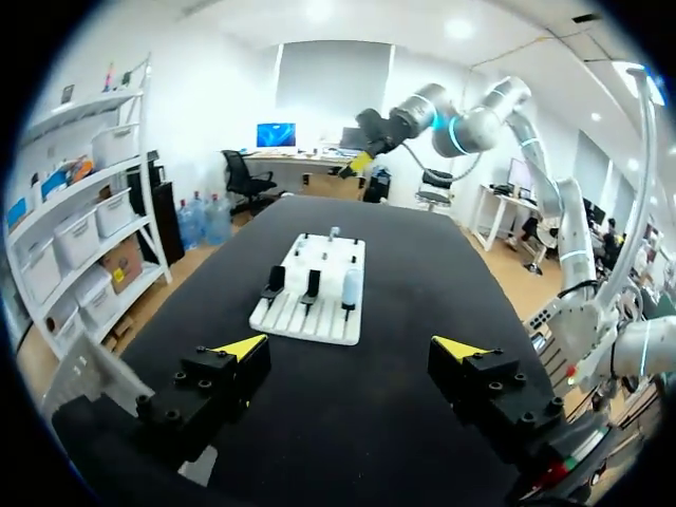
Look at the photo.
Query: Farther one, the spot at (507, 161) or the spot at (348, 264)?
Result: the spot at (507, 161)
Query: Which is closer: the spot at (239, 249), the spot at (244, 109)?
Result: the spot at (239, 249)
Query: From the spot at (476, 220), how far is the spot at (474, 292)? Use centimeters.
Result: 271 centimeters
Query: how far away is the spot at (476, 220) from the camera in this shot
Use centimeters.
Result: 261 centimeters
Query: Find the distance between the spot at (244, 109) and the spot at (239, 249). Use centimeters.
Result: 291 centimeters
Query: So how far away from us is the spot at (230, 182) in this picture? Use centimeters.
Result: 213 centimeters
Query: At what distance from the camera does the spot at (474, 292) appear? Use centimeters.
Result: 41 centimeters
